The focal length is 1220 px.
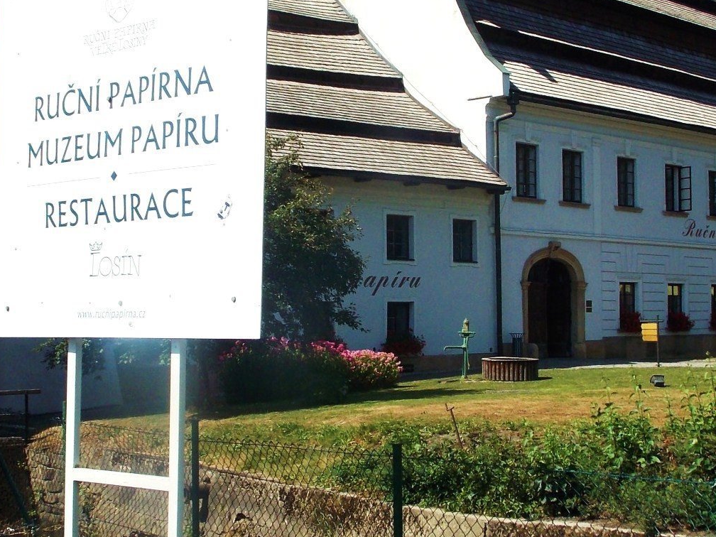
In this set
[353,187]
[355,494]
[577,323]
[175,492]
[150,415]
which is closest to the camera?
[175,492]

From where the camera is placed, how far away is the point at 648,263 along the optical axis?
1327 inches

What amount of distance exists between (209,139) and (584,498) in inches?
219

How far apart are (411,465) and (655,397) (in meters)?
7.69

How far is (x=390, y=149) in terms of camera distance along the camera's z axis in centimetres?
2766

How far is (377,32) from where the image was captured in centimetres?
3237

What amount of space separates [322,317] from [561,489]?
435 inches

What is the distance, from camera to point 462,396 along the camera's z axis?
63.1 ft

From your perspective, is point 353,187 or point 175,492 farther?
point 353,187

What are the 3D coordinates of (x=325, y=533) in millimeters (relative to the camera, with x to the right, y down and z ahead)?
(-286, 2374, 10963)

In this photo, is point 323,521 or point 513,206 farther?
point 513,206

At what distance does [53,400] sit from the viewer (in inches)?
897

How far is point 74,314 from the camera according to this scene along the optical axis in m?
5.65

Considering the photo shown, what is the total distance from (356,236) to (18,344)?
649cm

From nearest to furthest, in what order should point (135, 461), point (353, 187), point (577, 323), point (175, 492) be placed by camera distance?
point (175, 492) → point (135, 461) → point (353, 187) → point (577, 323)

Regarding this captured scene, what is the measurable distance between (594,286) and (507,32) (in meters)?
7.05

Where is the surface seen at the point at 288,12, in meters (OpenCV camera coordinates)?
(-1.77, -6.51, 31.17)

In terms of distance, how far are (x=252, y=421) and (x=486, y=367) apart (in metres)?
8.23

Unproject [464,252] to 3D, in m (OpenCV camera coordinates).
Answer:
(2.54, -0.38, 29.12)

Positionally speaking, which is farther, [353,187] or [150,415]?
[353,187]

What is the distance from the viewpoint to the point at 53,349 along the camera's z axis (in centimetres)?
1938

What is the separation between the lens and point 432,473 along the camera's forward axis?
10392mm

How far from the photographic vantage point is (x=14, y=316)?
5974 millimetres
